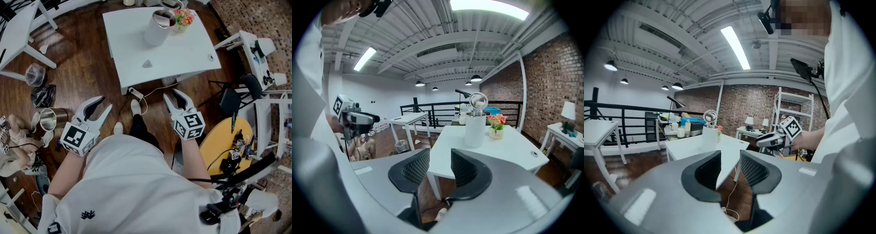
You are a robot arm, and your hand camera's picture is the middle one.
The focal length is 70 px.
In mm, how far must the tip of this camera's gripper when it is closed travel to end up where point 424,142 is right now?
1903

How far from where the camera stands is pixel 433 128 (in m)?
2.443

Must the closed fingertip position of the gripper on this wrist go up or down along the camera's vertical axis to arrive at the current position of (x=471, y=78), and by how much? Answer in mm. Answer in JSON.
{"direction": "up", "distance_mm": 1860}

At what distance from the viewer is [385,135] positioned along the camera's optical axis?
91.03 inches

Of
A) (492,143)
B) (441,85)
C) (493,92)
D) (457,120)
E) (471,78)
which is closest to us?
(492,143)

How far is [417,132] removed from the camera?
246.6 cm

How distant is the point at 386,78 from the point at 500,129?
493.1cm

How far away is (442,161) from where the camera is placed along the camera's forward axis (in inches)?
13.77

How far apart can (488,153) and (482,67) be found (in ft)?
17.660

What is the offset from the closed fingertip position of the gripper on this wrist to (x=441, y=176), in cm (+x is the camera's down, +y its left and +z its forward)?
(24.3, -2.3, 16.9)

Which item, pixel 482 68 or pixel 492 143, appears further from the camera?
pixel 482 68

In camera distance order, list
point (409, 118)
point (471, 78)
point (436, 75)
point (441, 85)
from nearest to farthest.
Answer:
point (409, 118)
point (471, 78)
point (436, 75)
point (441, 85)

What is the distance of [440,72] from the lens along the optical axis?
4.626 m

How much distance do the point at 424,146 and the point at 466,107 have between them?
1369 mm

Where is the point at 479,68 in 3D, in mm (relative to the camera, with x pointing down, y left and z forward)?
(-3247, -2799, 3656)

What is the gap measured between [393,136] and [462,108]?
2.500 metres

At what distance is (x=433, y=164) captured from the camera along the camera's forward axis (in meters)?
0.335

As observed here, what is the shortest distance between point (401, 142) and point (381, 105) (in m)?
2.868

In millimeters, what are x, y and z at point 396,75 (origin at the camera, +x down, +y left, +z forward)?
(-2601, 2694, 3709)

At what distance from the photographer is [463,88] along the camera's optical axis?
580.3 cm

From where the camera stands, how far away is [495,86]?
3.060m

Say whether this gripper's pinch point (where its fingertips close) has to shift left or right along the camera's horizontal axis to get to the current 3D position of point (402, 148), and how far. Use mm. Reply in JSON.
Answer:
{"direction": "left", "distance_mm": 767}

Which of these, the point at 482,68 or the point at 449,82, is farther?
the point at 449,82

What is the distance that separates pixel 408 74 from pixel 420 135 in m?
4.188

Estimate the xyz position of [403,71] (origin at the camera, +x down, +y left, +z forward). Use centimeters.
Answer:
(-281.7, 216.4, 359.0)

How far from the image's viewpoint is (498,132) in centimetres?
43.3

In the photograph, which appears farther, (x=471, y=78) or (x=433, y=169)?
(x=471, y=78)
